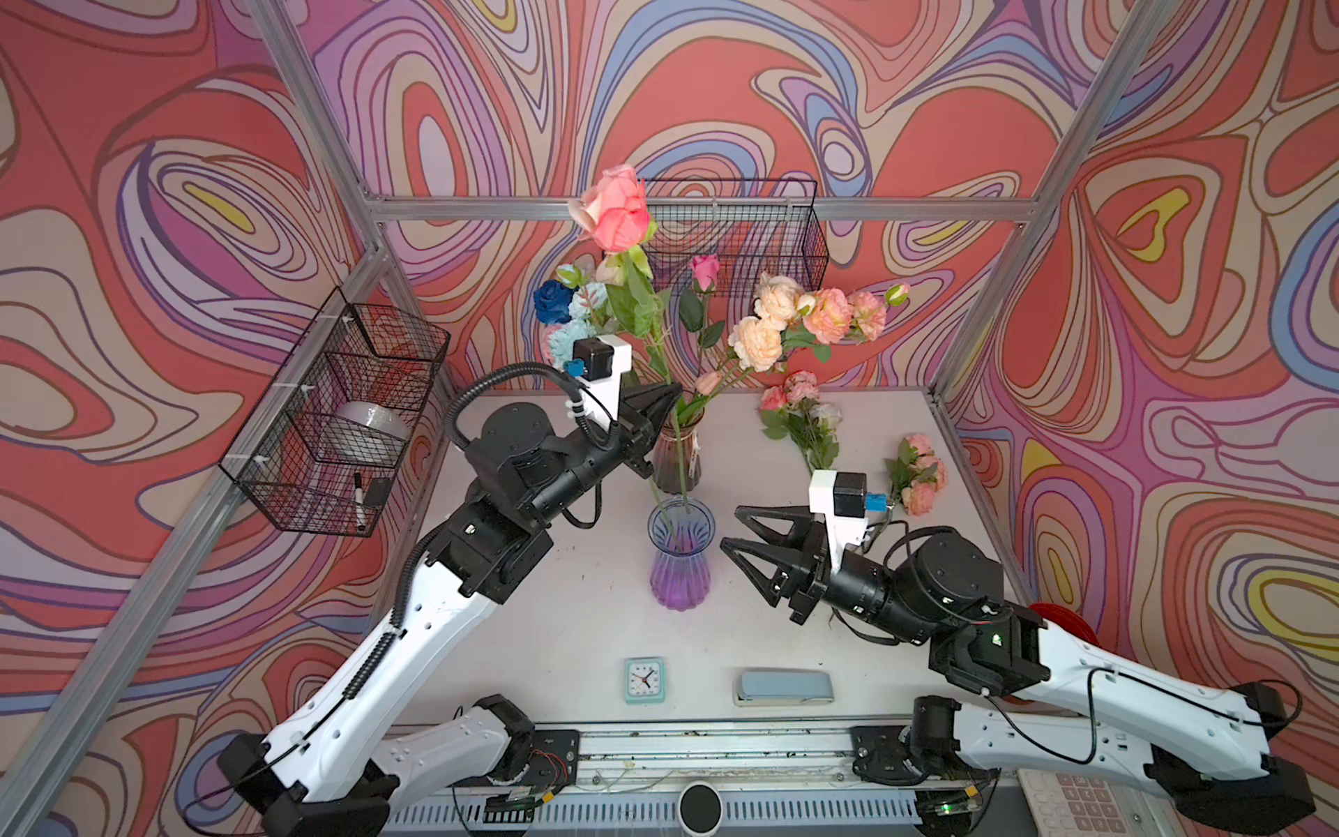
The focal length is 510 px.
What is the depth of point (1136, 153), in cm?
75.7
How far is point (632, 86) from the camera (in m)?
0.812
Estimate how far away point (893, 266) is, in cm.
105.0
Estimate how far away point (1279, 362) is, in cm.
56.9
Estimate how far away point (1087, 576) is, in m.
0.831
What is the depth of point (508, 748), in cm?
63.2
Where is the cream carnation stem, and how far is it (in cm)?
(756, 342), 71.6 cm
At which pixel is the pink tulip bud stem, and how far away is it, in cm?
(705, 383), 83.2 cm
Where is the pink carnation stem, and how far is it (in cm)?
(833, 317), 70.6 cm
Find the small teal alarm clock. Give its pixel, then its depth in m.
(644, 676), 0.798 m
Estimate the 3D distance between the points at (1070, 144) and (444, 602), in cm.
113.7
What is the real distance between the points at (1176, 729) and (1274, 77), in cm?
71.9
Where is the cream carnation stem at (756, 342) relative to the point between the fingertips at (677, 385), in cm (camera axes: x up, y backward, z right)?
7.7, -15.0, 11.1
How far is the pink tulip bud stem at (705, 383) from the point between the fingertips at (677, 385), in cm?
27.3
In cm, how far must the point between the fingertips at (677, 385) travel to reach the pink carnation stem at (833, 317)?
28.0
